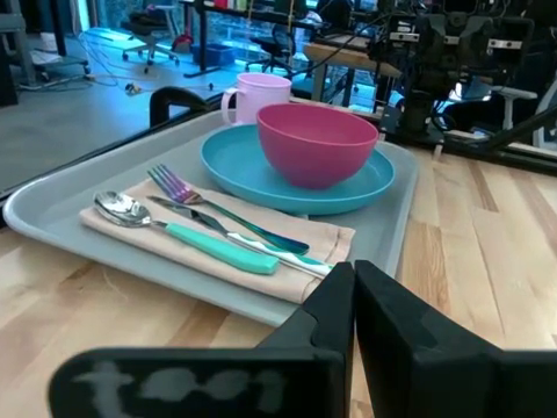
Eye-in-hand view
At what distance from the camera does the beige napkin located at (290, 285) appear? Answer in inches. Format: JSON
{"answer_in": 12.2}

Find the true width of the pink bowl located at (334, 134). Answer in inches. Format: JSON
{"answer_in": 5.0}

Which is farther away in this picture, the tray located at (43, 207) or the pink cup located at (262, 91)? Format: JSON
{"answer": "pink cup"}

